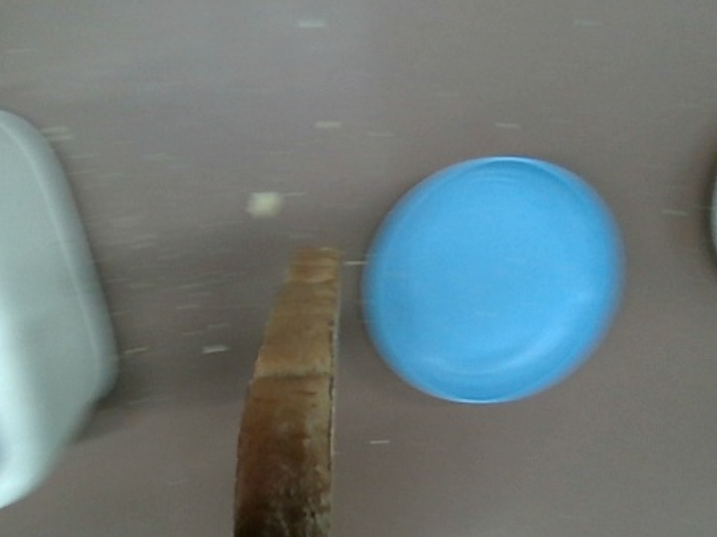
| farther from viewpoint the surface at (218, 290) vs the surface at (329, 409) | the surface at (218, 290) |
| camera-to-surface at (183, 21) distance | 433 mm |
| the surface at (254, 420) vs the surface at (653, 366) farther | the surface at (653, 366) |
| d_depth(the surface at (87, 433), the surface at (42, 284)) | 125 mm |
| 3D distance between the surface at (653, 366) and the surface at (218, 290) | 385 mm |
